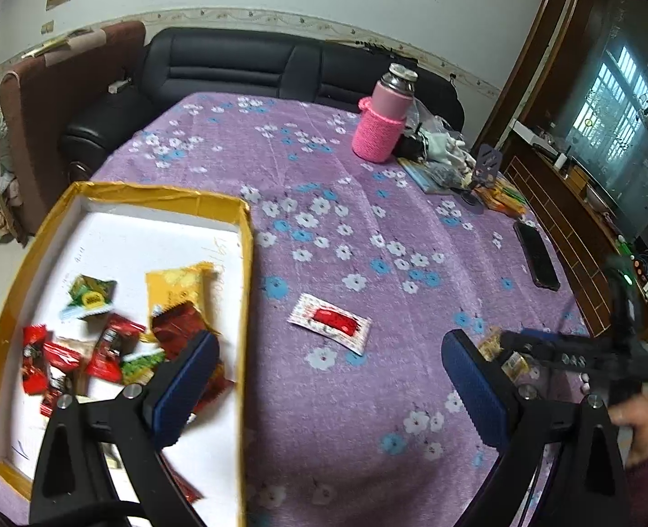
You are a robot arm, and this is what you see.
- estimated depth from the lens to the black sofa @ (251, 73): 1.103 meters
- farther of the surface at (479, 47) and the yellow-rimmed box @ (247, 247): the surface at (479, 47)
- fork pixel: not found
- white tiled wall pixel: can't see any white tiled wall
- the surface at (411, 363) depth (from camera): 0.250 meters
